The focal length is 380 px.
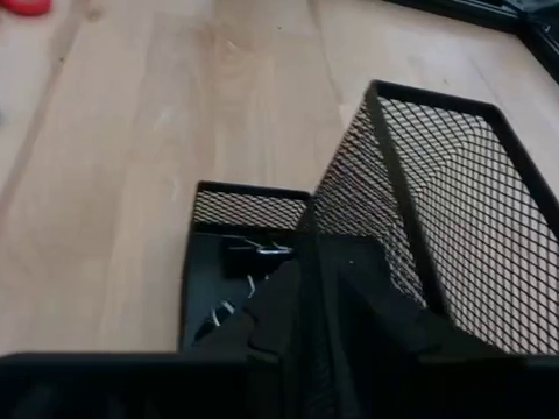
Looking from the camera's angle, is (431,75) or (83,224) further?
(431,75)

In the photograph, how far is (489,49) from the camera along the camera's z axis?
17.19 inches

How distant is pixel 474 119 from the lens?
0.146m

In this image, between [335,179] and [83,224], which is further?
[83,224]

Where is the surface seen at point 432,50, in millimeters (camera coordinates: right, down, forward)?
(161, -167, 392)

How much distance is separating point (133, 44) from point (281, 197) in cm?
17.4

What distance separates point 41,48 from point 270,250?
20.0cm

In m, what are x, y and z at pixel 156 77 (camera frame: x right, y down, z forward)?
(-0.082, -0.088, 0.250)

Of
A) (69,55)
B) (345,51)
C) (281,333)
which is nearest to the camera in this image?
(281,333)

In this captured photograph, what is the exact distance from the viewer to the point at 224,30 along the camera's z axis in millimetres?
307

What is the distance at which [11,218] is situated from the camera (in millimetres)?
168

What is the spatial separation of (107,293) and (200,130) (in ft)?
0.374

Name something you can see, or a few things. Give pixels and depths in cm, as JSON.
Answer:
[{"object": "black binder clip", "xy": [246, 258], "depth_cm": 18.0}]

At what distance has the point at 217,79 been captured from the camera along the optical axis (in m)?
0.267

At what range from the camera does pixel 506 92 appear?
0.383m

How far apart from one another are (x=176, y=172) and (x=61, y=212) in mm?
60

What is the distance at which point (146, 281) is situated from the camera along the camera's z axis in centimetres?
16.9

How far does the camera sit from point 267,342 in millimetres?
61
